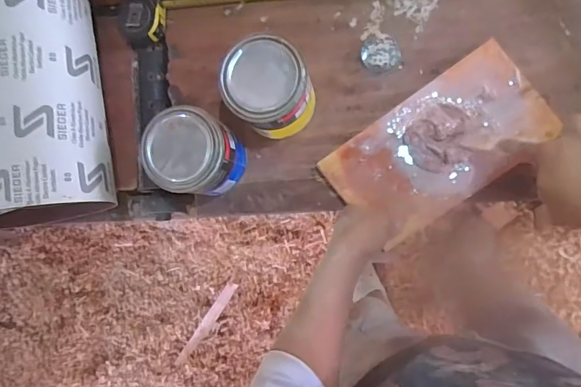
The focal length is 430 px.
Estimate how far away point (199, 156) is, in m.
0.516
